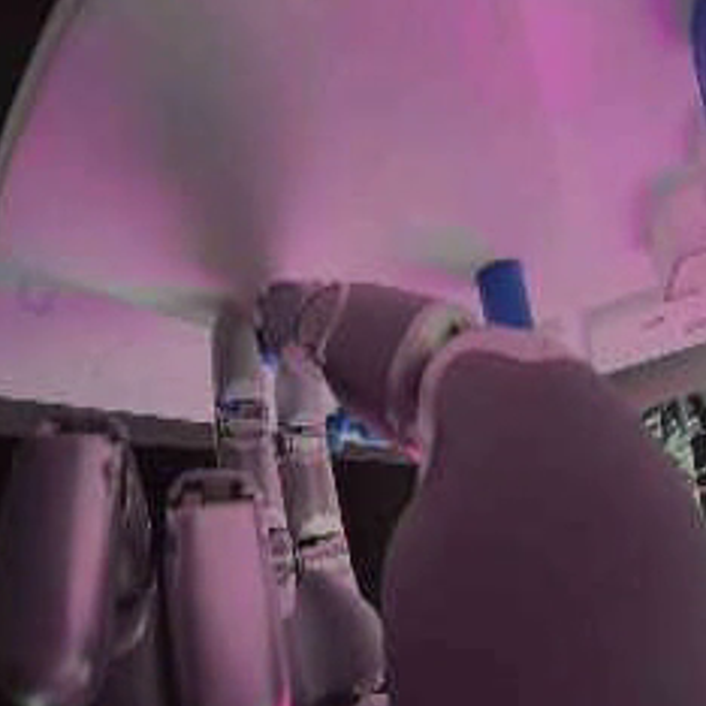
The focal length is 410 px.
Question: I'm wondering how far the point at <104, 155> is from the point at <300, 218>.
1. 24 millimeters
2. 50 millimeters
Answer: 2. 50 millimeters

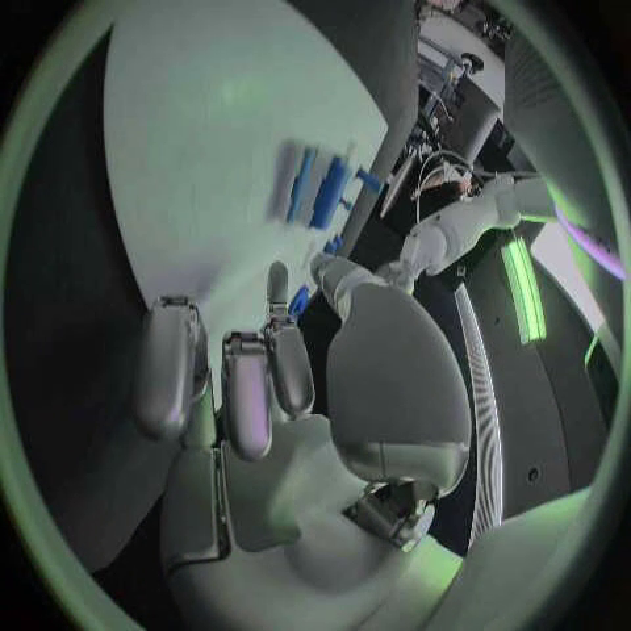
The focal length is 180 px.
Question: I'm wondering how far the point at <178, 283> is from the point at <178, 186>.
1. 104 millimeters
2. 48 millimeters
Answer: 2. 48 millimeters

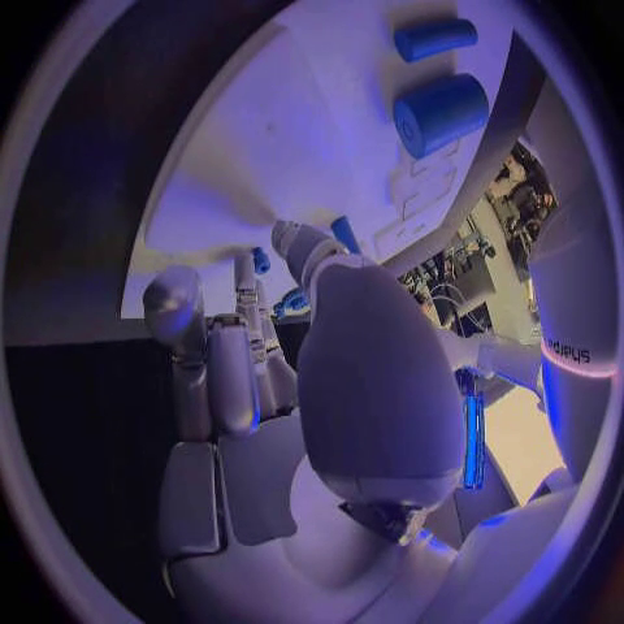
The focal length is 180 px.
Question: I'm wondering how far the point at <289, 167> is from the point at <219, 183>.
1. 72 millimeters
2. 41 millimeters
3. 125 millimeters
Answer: 2. 41 millimeters

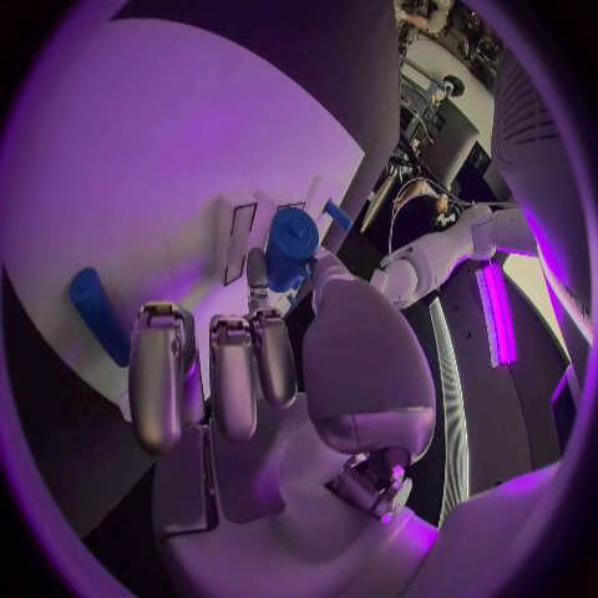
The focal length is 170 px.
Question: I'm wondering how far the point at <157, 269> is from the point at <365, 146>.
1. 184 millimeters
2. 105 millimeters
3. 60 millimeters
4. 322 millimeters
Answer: 4. 322 millimeters

